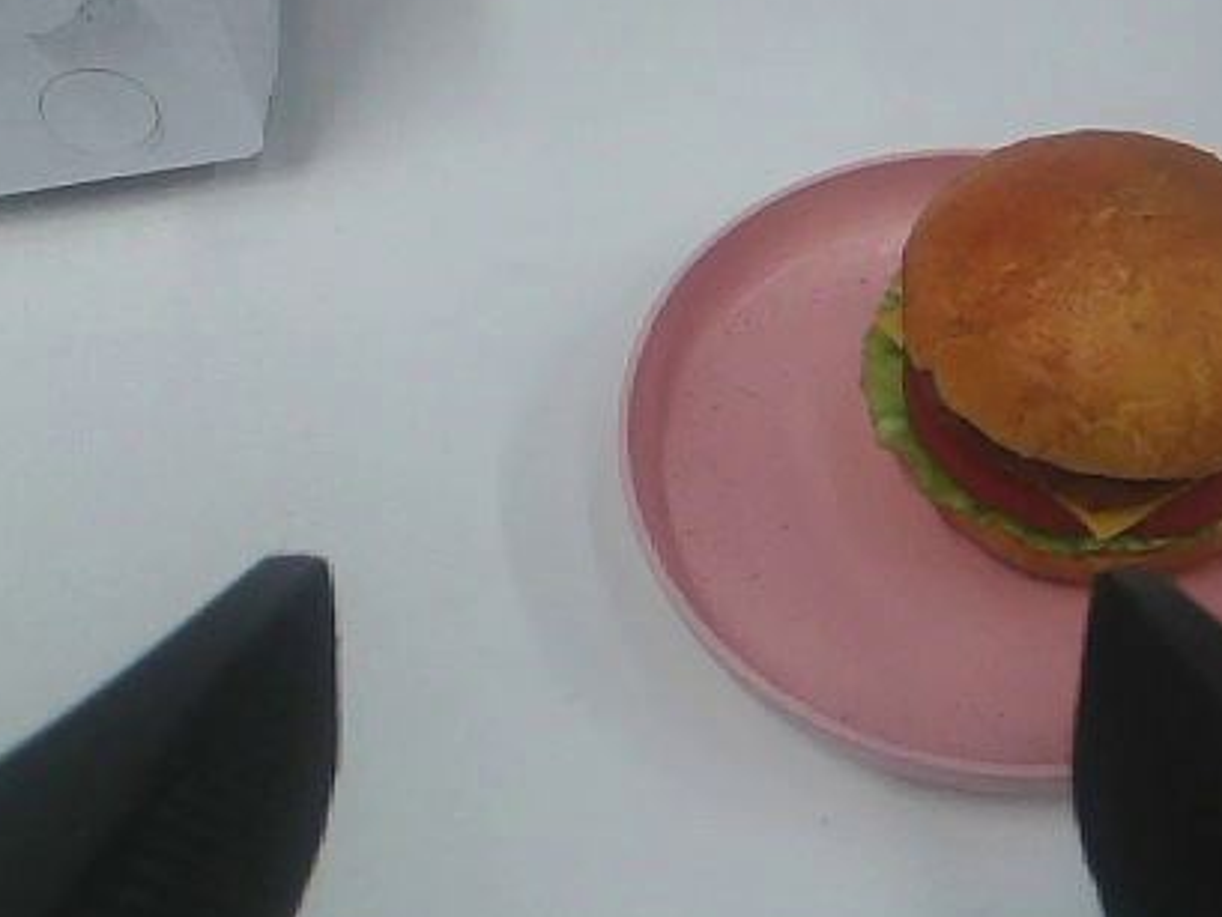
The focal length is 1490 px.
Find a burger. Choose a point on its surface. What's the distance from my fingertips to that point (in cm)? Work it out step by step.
Where the fingertips would meet: at (719, 670), depth ~ 12.0 cm
Burger: at (1098, 336), depth ~ 34.3 cm
Ahead = object depth - fingertip depth = 34.3 - 12.0 = 22.3 cm
Right of the fingertips ~ 8.7 cm
Down from the fingertips ~ -1.9 cm
Total distance = sqrt(ahead**2 + right**2 + down**2) = sqrt(22.3**2 + 8.7**2 + (-1.9)**2) = 24.0 cm
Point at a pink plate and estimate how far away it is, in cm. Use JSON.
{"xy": [814, 572], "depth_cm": 40.0}
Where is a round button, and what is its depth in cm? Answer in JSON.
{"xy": [97, 112], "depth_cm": 48.4}
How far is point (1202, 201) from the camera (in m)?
0.355
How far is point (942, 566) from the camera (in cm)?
40.0
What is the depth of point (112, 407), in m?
0.457
